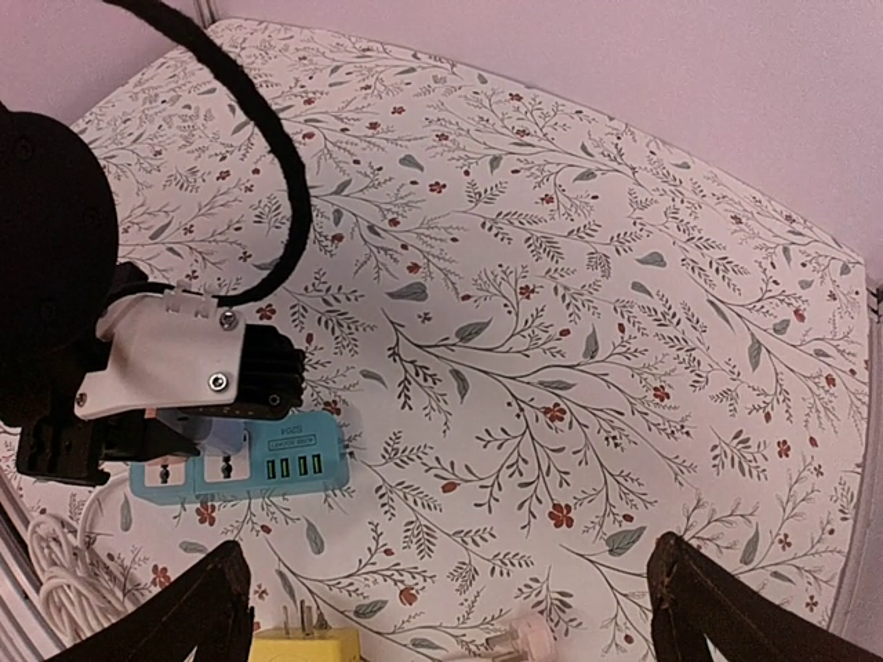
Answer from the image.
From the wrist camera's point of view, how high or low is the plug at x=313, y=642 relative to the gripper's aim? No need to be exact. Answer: 15 cm down
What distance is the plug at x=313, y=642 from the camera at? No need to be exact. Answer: roughly 21 cm
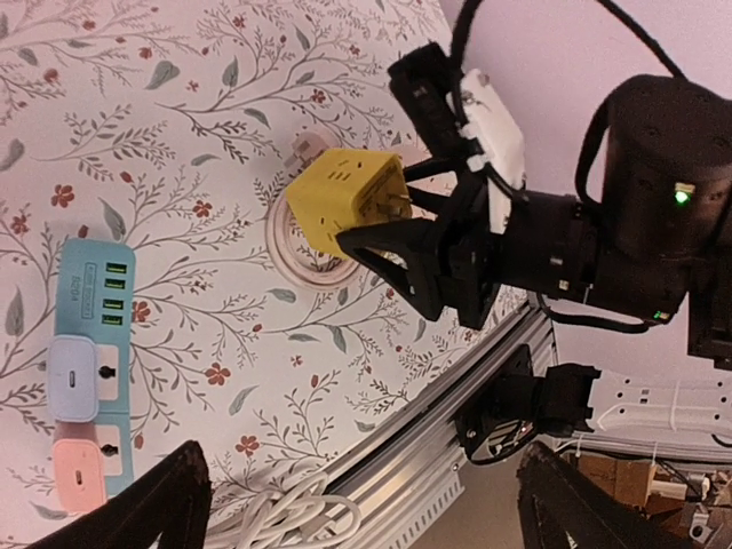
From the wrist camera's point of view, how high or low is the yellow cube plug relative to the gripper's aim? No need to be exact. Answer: 3 cm up
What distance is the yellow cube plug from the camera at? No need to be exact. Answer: roughly 24 cm
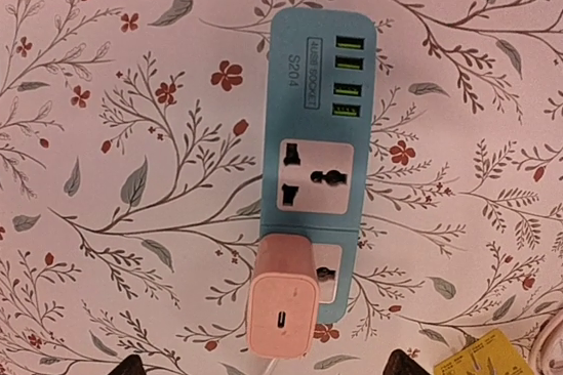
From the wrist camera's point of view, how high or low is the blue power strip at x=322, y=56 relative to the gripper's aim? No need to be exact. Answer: 8 cm up
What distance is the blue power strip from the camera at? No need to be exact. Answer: roughly 15 cm
